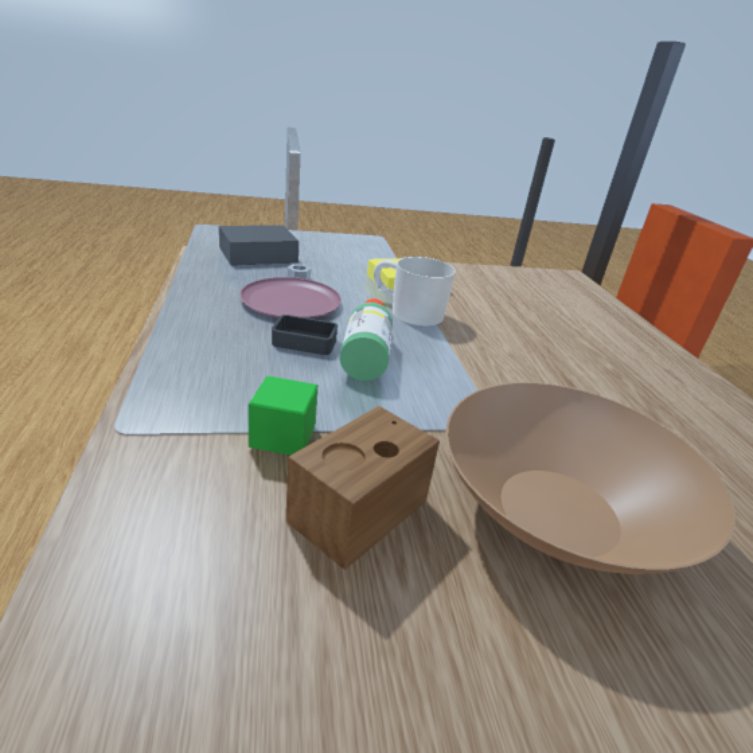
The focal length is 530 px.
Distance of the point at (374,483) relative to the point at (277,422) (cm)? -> 12.8
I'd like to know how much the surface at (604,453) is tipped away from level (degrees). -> 42
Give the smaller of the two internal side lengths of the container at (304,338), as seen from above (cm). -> 4.3
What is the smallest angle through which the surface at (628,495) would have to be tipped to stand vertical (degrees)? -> 50
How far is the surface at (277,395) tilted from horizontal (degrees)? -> 0
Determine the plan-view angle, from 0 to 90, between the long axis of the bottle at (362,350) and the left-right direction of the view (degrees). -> 86
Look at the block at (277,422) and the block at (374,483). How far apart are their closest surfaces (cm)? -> 4.4
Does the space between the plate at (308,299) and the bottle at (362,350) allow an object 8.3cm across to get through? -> No.
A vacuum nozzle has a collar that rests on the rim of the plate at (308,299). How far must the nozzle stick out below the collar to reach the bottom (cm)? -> 0.8
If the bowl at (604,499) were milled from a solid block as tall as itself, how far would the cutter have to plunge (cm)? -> 6.0
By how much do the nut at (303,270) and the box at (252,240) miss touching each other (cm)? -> 4.9
